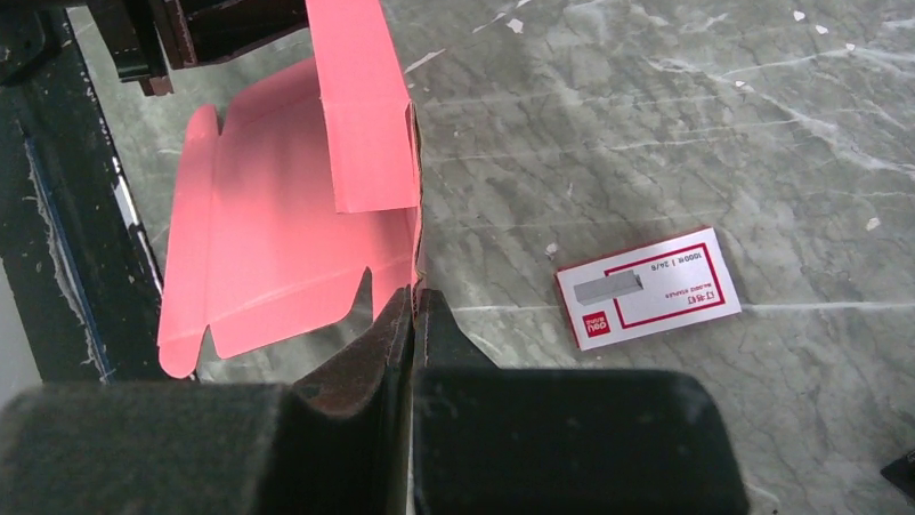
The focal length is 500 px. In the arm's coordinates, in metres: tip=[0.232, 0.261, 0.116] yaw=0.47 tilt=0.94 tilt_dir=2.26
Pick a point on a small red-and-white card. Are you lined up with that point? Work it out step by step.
Small red-and-white card: at (654, 289)
Going straight down, the gripper lands at: (489, 283)
Error right in the picture ≈ 0.076 m
Error up in the picture ≈ -0.001 m
Picture right, in the arm's axes = (cos(yaw), sin(yaw)) = (cos(0.47), sin(0.47)) = (0.892, 0.453)
Picture up, in the arm's axes = (-sin(yaw), cos(yaw)) = (-0.453, 0.892)
Move = error right * picture right + error up * picture up = 0.076 * (0.892, 0.453) + (-0.001) * (-0.453, 0.892) = (0.068, 0.034) m
New position = tip + move = (0.232, 0.261) + (0.068, 0.034) = (0.300, 0.295) m
Length of the move = sqrt(0.068^2 + 0.034^2) = 0.076 m
Lined up (within 0.02 m)? 0.076 >= 0.02, so no
